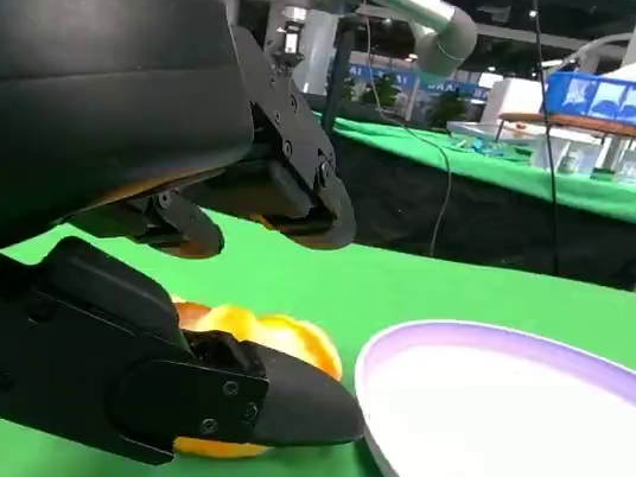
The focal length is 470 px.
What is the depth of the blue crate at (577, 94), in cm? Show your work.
True size ≈ 6.7 cm
Edge pixels: (590, 116), (596, 76)
Size in the image = √((596 − 590)² + (116 − 76)²) = 40 px
Distance from the camera = focal length × true size / size in the image = 470 × 6.7 / 40 = 78.7 cm
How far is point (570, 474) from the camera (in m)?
0.205
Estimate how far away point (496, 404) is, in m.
0.248
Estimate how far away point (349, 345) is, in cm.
29.7
